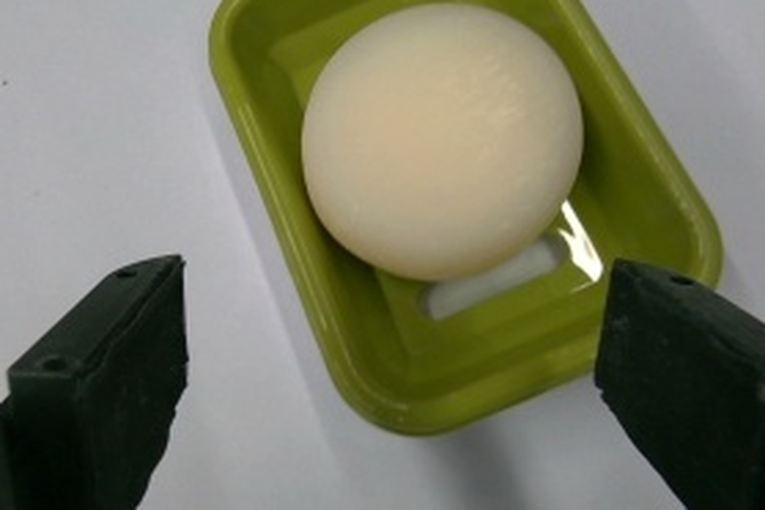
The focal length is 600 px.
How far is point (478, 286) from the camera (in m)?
0.16
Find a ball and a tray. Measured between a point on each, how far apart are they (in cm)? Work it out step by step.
Ball: at (445, 138), depth ≈ 13.5 cm
Tray: at (632, 193), depth ≈ 15.0 cm
Offset in the image plane ≈ 5.1 cm
Depth offset = 15.0 - 13.5 = 1.5 cm
Distance = √(offset in the image plane² + depth offset²) = √(5.1² + 1.5²) = 5.3 cm
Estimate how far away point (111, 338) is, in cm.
7.3
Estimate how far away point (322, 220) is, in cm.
14.9
